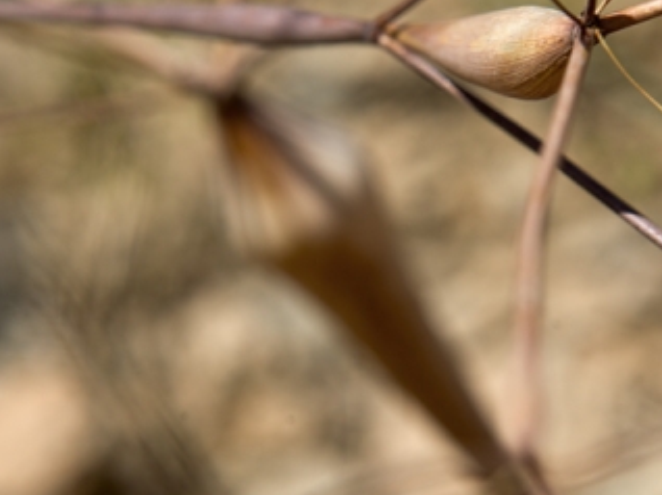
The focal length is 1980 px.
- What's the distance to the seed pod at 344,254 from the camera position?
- roughly 145 mm
